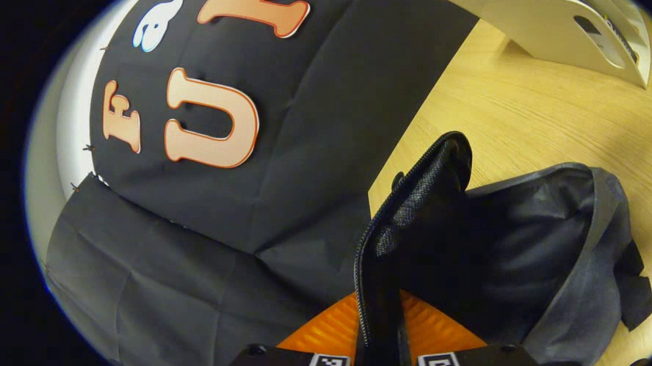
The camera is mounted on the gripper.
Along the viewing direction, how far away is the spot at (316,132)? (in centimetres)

about 65.5 cm

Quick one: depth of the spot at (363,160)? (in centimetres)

about 70.4 cm

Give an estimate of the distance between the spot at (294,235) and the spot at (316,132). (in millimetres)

about 470 mm

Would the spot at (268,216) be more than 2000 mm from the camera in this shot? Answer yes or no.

no

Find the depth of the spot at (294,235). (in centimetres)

about 89.8 cm

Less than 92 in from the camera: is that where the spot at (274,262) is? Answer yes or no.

yes

